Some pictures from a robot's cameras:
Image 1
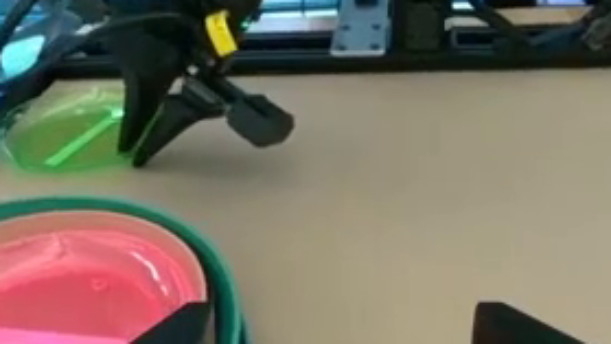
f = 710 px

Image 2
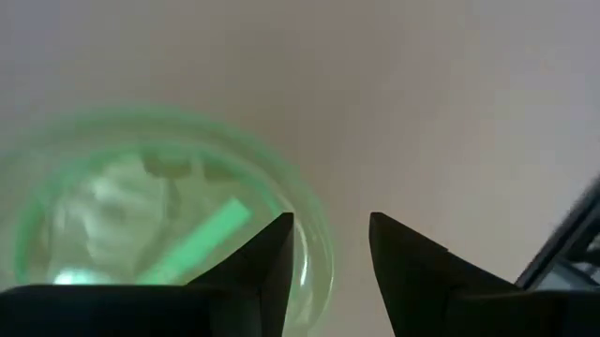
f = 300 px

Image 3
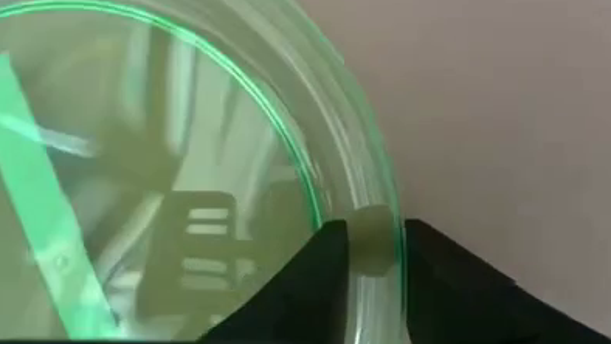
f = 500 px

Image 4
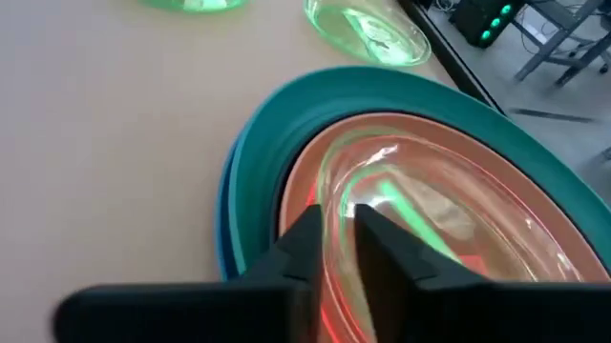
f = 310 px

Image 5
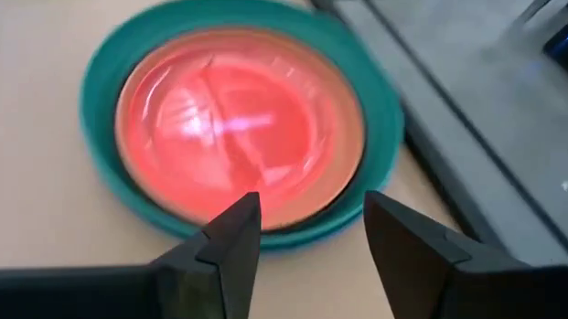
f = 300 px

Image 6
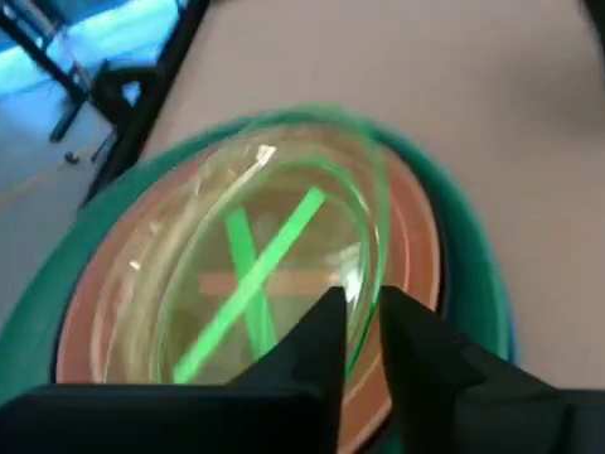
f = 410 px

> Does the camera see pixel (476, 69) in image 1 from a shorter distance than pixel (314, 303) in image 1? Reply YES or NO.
NO.
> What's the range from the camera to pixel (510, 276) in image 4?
Approximately 0.183 meters.
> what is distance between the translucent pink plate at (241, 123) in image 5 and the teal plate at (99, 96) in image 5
Approximately 0.106 meters.
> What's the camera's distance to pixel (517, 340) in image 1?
Approximately 0.090 meters.
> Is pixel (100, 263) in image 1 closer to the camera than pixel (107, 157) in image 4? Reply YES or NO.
NO.
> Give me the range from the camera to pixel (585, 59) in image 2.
Approximately 0.167 meters.
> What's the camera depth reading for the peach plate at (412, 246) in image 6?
Approximately 0.160 meters.
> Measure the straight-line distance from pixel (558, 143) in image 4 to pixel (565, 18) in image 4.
Approximately 1.021 meters.
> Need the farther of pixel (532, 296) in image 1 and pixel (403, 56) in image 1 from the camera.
Pixel (403, 56) in image 1.
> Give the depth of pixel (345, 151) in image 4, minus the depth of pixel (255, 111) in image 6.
-0.130 meters.
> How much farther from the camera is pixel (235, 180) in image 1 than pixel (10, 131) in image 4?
0.348 meters.
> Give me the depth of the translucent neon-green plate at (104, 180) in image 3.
Approximately 0.123 meters.
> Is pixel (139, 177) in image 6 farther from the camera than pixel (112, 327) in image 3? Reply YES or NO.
YES.
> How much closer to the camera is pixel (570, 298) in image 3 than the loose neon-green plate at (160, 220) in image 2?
0.044 meters.
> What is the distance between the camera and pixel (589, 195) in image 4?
Approximately 0.221 meters.
